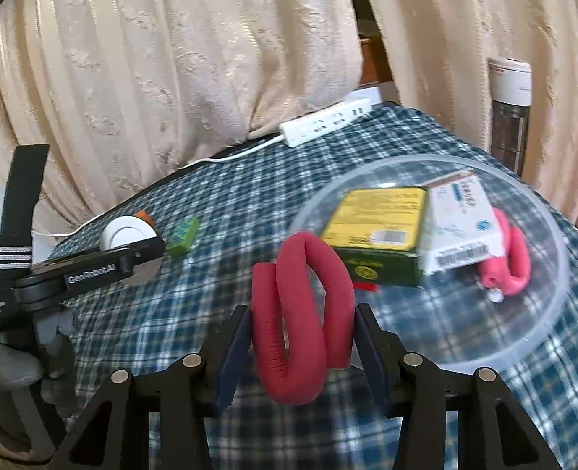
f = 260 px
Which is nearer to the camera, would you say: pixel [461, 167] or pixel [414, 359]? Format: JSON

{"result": "pixel [414, 359]"}

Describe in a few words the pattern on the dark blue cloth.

Checks with small pale flowers

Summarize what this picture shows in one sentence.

A black gripper holds a bent red tube-shaped object over a table with a dark blue patterned cloth, beside a clear bowl containing boxes and a pink item, with a second black gripper at the left and pale curtains behind.

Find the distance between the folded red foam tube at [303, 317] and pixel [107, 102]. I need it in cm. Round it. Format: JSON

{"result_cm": 67}

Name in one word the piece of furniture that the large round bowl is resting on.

Table

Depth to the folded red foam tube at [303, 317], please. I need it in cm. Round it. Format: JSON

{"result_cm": 10}

